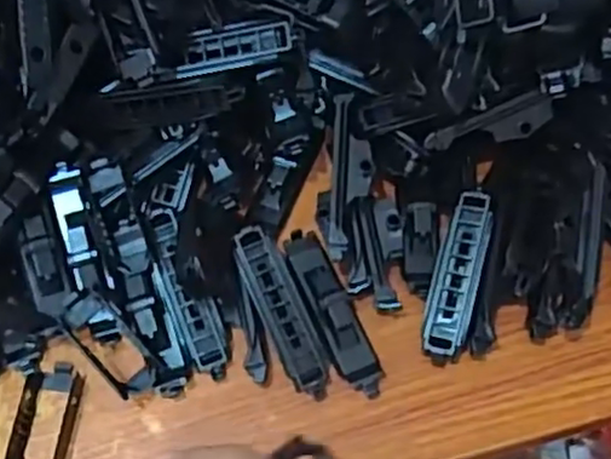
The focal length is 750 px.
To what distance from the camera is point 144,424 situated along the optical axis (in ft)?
1.07

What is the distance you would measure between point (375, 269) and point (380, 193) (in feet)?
0.17

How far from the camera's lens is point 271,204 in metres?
0.37

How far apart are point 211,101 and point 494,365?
0.17m

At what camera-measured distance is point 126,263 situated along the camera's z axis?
13.21 inches

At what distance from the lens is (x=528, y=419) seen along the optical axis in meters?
0.33

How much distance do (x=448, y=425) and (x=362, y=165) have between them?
12.1 centimetres

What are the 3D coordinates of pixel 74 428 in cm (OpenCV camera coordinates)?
(-10.1, 8.7, 32.2)

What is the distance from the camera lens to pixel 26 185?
1.032 feet

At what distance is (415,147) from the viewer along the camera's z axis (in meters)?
0.36

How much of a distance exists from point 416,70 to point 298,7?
6.0cm

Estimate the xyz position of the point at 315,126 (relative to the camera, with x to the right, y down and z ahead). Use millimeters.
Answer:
(5, -52, 380)

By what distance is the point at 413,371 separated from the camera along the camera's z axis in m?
0.34

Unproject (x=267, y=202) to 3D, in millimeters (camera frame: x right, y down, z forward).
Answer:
(-18, -13, 367)

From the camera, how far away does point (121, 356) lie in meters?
0.34

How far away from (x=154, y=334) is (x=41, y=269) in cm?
5.6

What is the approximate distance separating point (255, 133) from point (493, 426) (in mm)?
168

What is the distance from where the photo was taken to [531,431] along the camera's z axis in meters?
0.33
